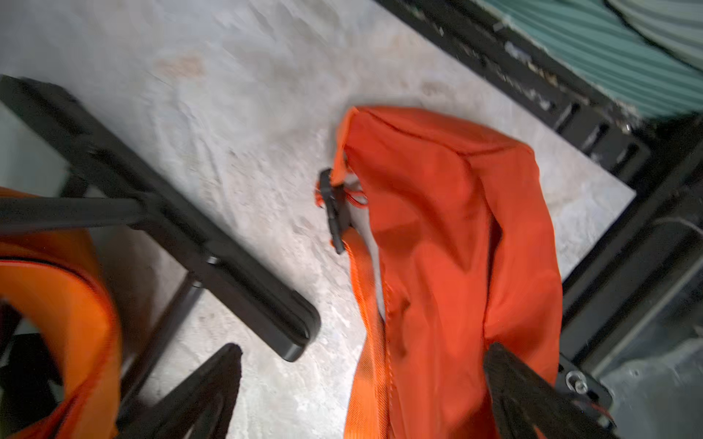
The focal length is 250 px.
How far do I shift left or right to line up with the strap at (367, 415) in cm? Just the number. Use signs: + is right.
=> 0.8
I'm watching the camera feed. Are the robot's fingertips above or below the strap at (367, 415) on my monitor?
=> above
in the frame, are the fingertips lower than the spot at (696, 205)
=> yes
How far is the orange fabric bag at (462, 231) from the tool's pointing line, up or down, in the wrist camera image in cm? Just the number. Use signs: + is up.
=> 0.2
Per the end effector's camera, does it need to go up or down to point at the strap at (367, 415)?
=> down
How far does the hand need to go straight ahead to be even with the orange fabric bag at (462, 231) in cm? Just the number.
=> 8.9
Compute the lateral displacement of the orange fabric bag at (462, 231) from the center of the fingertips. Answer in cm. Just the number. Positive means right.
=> 7.3
